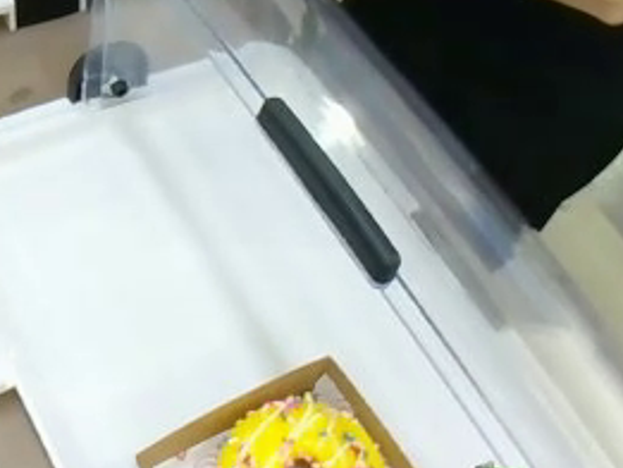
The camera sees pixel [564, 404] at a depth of 365 mm.
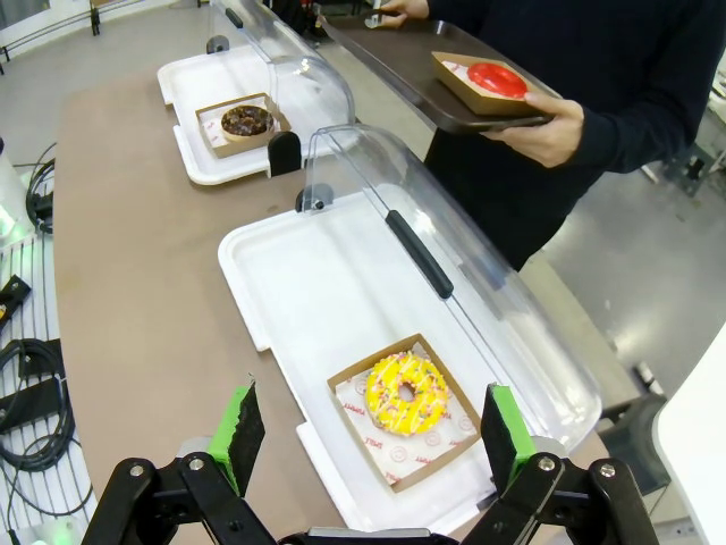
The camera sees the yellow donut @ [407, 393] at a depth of 444 mm.
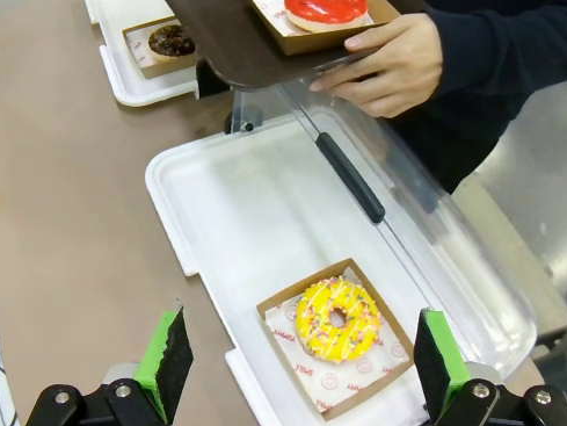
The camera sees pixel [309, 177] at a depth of 572 mm.
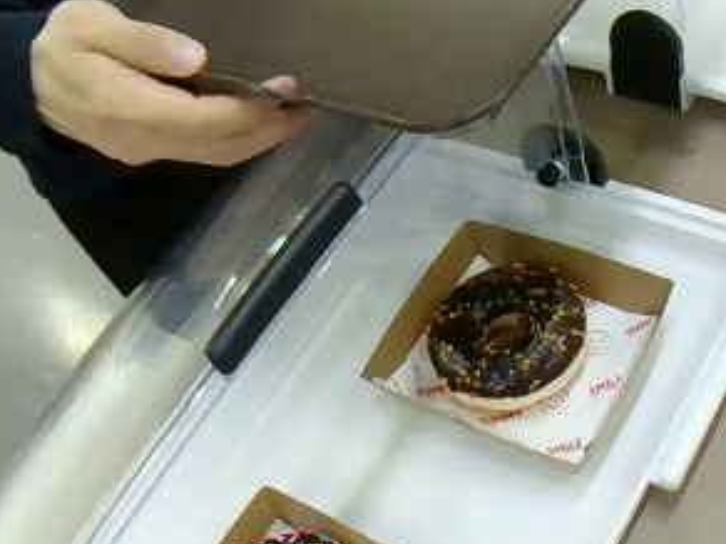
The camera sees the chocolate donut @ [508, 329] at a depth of 508 mm.
